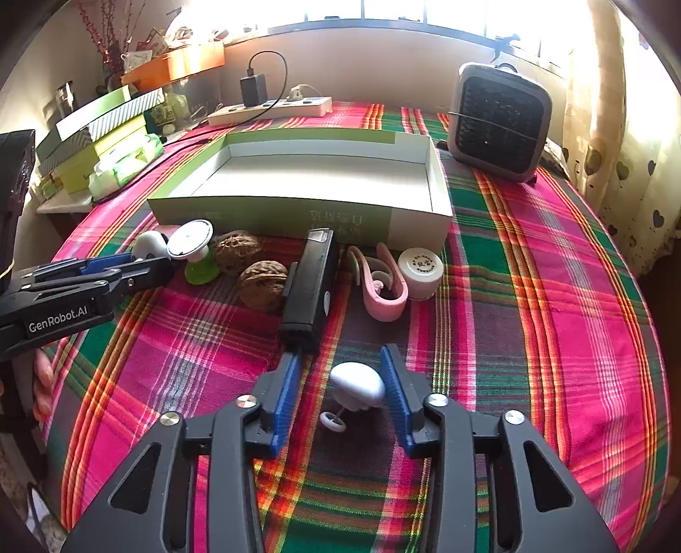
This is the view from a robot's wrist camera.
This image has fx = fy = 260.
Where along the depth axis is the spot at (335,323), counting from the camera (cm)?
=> 14.1 centimeters
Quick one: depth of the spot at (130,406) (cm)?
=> 10.5 centimeters
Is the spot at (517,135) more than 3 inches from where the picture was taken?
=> yep
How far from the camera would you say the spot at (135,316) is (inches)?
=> 5.7 inches
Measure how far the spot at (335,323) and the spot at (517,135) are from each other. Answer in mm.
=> 269 millimeters
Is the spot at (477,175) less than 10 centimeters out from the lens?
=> nope
